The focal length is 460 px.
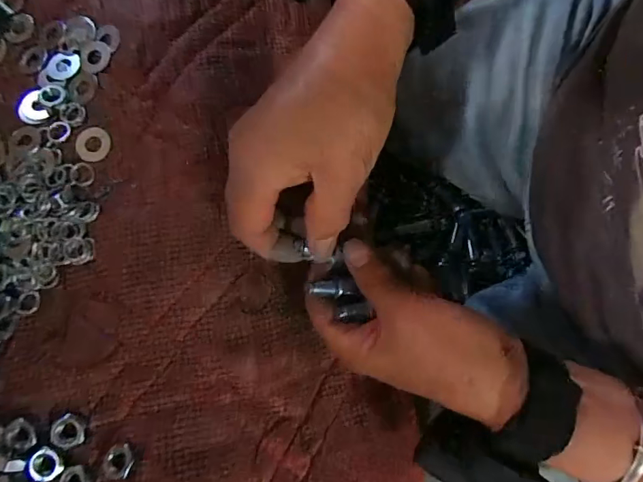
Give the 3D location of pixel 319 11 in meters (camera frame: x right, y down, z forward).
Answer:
(-0.001, -0.113, 0.224)

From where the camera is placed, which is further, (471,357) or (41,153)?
(41,153)

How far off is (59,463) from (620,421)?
0.917ft

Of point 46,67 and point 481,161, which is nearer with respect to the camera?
point 46,67

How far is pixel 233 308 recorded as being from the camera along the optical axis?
0.868ft

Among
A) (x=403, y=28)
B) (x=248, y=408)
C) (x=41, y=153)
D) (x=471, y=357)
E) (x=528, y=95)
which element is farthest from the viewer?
(x=528, y=95)

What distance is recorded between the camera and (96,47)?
11.62 inches

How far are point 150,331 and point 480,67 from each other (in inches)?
11.82

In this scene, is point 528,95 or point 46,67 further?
point 528,95

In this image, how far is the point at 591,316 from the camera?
0.297 metres

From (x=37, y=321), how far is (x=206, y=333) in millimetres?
94

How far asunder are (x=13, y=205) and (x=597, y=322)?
0.365 m

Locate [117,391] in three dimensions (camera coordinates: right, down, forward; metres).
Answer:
(-0.109, 0.081, 0.245)

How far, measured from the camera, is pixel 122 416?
0.241 m

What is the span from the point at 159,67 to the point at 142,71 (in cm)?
1.2

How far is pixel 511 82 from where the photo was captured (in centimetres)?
35.2

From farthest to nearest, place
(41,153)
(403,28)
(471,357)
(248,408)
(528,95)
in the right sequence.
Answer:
1. (528,95)
2. (41,153)
3. (248,408)
4. (471,357)
5. (403,28)

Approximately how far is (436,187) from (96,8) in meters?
0.294

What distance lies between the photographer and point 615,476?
0.216 m

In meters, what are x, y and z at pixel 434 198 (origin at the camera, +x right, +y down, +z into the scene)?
(0.102, -0.038, 0.411)

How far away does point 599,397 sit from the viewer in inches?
8.91

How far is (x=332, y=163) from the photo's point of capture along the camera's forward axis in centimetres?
21.1

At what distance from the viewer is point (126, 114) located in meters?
0.284
